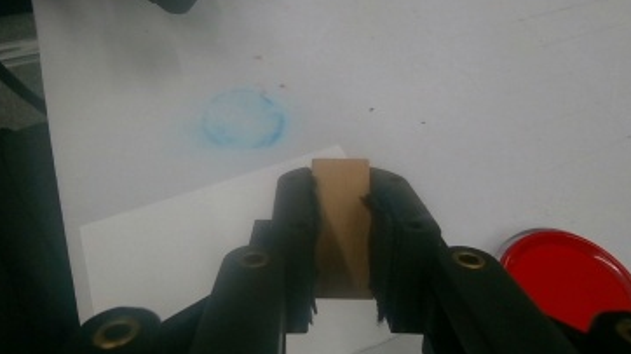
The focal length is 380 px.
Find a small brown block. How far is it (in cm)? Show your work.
Location: (340, 175)
Edges: (340, 158), (344, 296)
Span in the image = sqrt((344 - 340)**2 + (296 - 158)**2) = 138 px
Actual span ~ 3.5 cm
Depth = focal length * actual span / span in the image = 380 * 3.5 / 138 = 9.6 cm
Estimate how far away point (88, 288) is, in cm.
17.5
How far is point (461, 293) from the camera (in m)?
0.06
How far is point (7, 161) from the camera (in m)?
0.25
